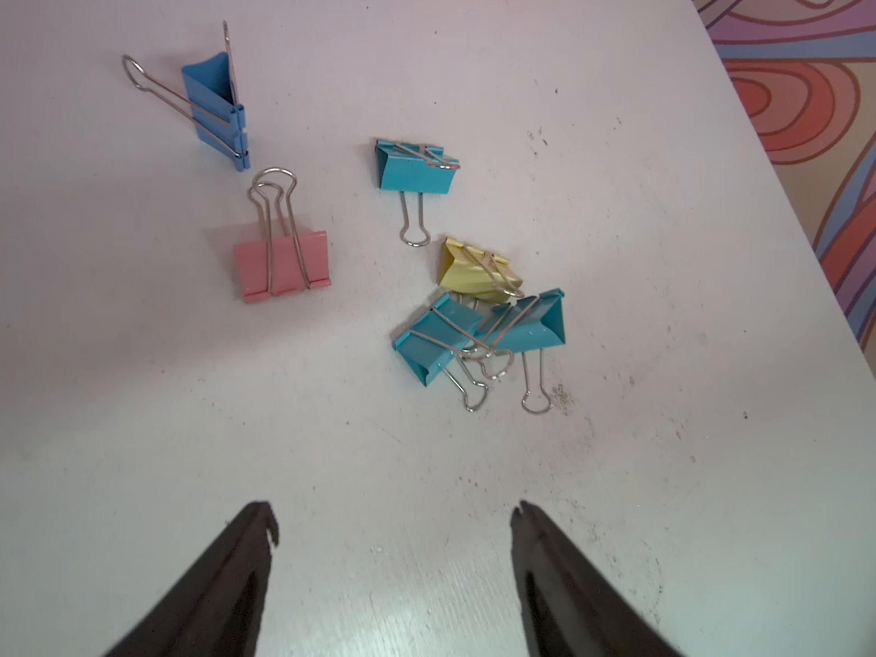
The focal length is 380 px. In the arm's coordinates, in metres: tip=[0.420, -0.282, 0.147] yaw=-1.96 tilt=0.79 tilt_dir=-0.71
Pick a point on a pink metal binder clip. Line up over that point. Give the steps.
Pink metal binder clip: at (283, 266)
Where the gripper would land: (318, 469)
Gap right in the image ≈ -0.027 m
Gap up in the image ≈ 0.105 m
Image right, in the arm's axes = (cos(yaw), sin(yaw)) = (cos(-1.96), sin(-1.96)) = (-0.379, -0.925)
Image up, in the arm's axes = (-sin(yaw), cos(yaw)) = (0.925, -0.379)
Move = gap right * image right + gap up * image up = -0.027 * (-0.379, -0.925) + 0.105 * (0.925, -0.379) = (0.107, -0.015) m
Target = tip + move = (0.420, -0.282) + (0.107, -0.015) = (0.527, -0.297) m
Distance to move = sqrt(0.107^2 + (-0.015)^2) = 0.108 m
Lined up to begin with (within 0.02 m)? 0.108 >= 0.02, so no
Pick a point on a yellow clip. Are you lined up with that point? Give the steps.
Yellow clip: at (475, 273)
Where the gripper would land: (318, 469)
Gap right in the image ≈ 0.093 m
Gap up in the image ≈ 0.111 m
Image right, in the arm's axes = (cos(yaw), sin(yaw)) = (cos(-1.96), sin(-1.96)) = (-0.379, -0.925)
Image up, in the arm's axes = (-sin(yaw), cos(yaw)) = (0.925, -0.379)
Move = gap right * image right + gap up * image up = 0.093 * (-0.379, -0.925) + 0.111 * (0.925, -0.379) = (0.067, -0.128) m
Target = tip + move = (0.420, -0.282) + (0.067, -0.128) = (0.487, -0.410) m
Distance to move = sqrt(0.067^2 + (-0.128)^2) = 0.144 m
Lined up (within 0.02 m)? 0.144 >= 0.02, so no
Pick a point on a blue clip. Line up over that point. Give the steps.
Blue clip: at (426, 356)
Where the gripper would land: (318, 469)
Gap right in the image ≈ 0.059 m
Gap up in the image ≈ 0.060 m
Image right, in the arm's axes = (cos(yaw), sin(yaw)) = (cos(-1.96), sin(-1.96)) = (-0.379, -0.925)
Image up, in the arm's axes = (-sin(yaw), cos(yaw)) = (0.925, -0.379)
Move = gap right * image right + gap up * image up = 0.059 * (-0.379, -0.925) + 0.060 * (0.925, -0.379) = (0.033, -0.077) m
Target = tip + move = (0.420, -0.282) + (0.033, -0.077) = (0.453, -0.359) m
Distance to move = sqrt(0.033^2 + (-0.077)^2) = 0.084 m
Lined up to begin with (within 0.02 m)? 0.084 >= 0.02, so no
